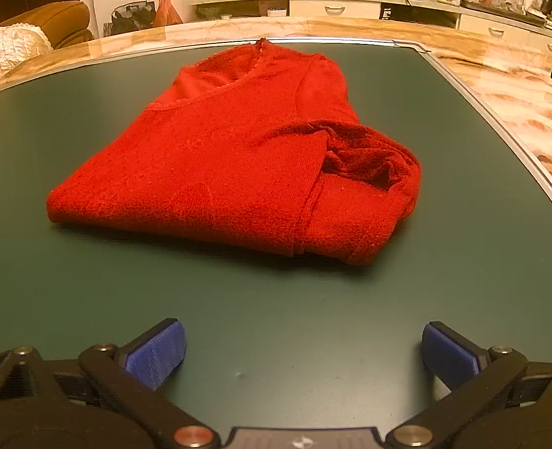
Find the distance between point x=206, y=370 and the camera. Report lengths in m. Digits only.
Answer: 0.146
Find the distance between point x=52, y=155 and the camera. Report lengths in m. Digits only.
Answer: 0.291
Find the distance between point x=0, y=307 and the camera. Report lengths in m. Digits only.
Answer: 0.172
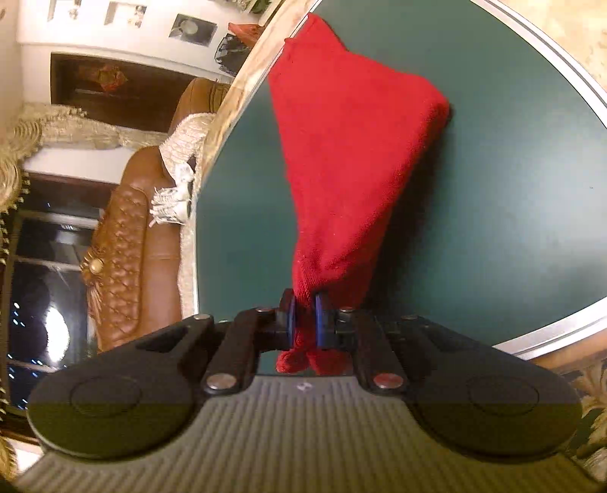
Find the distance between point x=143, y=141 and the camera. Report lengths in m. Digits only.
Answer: 2.422
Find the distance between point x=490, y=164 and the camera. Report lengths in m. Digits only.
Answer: 0.156
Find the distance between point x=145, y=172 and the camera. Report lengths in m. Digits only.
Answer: 1.680
